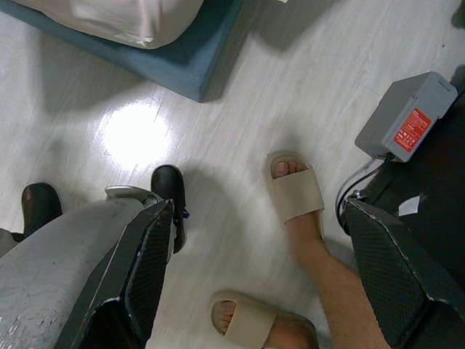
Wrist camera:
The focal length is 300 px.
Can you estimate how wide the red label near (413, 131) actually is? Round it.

It measures about 0.05 metres.

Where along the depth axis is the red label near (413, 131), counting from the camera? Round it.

Around 0.61 metres.

